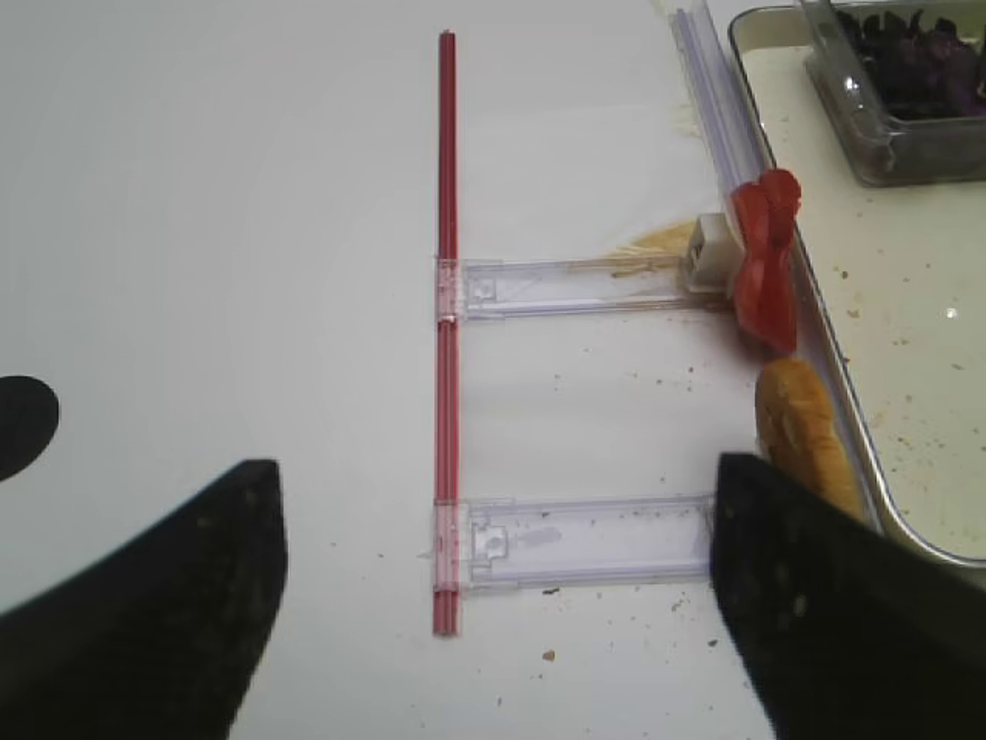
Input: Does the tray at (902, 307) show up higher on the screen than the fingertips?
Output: yes
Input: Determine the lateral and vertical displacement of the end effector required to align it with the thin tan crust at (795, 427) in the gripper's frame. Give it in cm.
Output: right: 10.6 cm / down: 5.7 cm
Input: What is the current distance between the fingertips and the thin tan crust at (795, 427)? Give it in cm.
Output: 17.9 cm
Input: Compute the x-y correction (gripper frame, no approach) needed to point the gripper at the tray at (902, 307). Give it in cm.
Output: right: 21.0 cm / down: 5.9 cm
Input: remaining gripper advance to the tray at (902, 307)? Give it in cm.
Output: 26.2 cm
